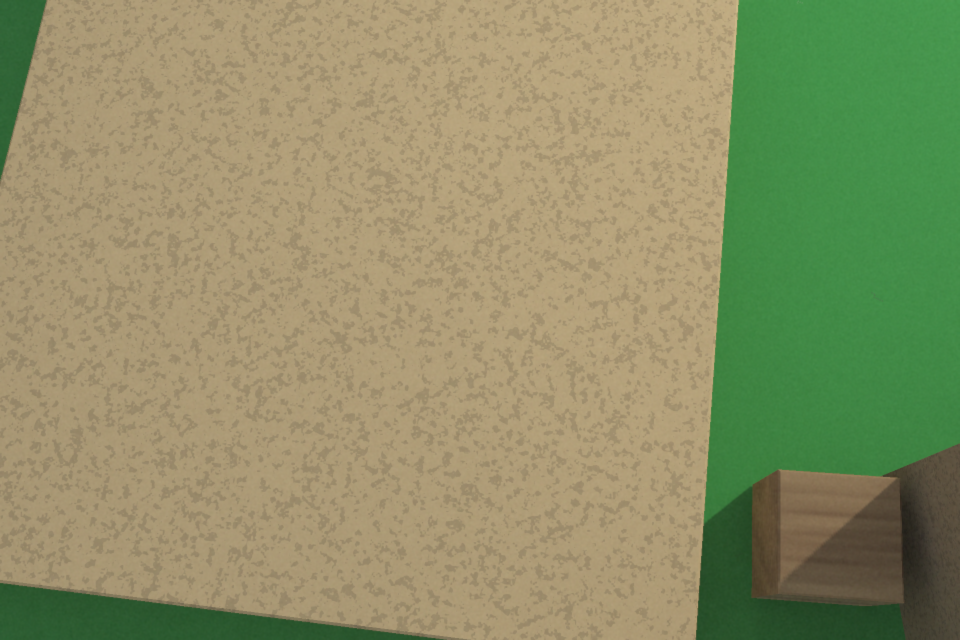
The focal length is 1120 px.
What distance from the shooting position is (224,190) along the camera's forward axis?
34.3 centimetres

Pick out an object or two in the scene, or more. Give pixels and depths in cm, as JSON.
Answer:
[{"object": "block", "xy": [827, 538], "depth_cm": 31.9}]

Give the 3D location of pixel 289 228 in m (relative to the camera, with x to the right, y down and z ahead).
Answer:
(-0.058, -0.028, 0.339)

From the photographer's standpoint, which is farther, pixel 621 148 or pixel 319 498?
pixel 621 148

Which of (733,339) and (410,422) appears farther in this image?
(733,339)

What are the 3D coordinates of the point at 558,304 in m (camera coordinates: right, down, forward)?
(0.023, -0.005, 0.331)

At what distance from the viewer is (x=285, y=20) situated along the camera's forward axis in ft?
1.177

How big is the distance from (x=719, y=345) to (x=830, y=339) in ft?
0.122

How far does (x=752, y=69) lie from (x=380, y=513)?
0.209 meters

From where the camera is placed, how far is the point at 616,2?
14.11 inches

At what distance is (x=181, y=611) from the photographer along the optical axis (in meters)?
0.351

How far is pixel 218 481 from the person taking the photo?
1.045 feet

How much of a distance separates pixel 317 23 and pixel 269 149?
46 millimetres

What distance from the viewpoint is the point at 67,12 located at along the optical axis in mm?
361

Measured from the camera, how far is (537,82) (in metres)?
0.351

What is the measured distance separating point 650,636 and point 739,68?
0.206 m

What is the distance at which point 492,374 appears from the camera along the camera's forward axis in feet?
1.069

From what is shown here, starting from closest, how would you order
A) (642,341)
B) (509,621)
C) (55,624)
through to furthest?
(509,621), (642,341), (55,624)
